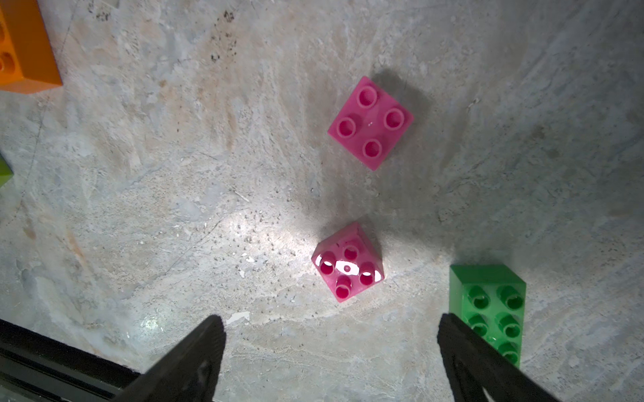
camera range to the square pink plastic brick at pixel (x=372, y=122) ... 11.4 centimeters
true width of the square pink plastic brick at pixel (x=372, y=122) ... 3.2 centimeters
